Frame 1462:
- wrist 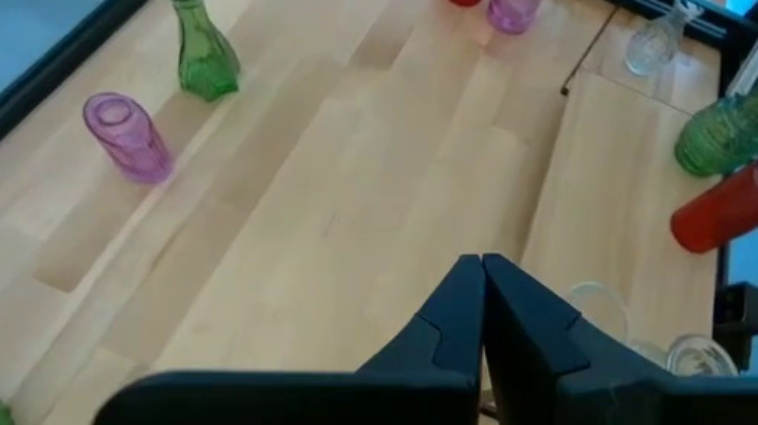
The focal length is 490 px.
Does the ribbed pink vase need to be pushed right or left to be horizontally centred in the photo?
Right

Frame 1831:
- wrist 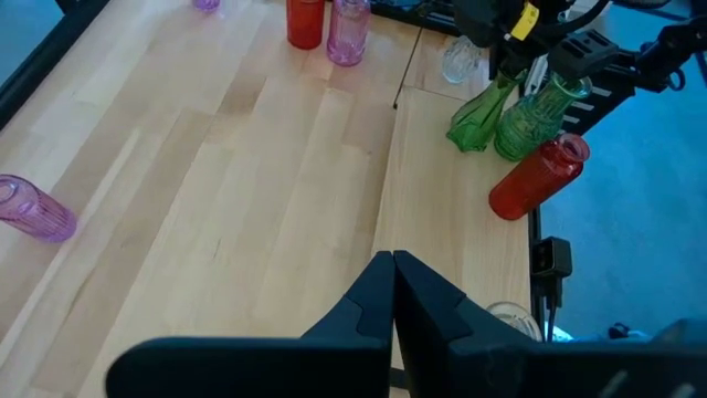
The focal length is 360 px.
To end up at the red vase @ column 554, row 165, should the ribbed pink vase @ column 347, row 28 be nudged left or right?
Right

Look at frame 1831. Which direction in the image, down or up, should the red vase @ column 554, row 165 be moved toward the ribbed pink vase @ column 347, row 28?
Up

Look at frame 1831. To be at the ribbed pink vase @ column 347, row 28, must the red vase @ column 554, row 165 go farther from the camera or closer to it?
Farther

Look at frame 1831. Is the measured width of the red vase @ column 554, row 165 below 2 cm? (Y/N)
N

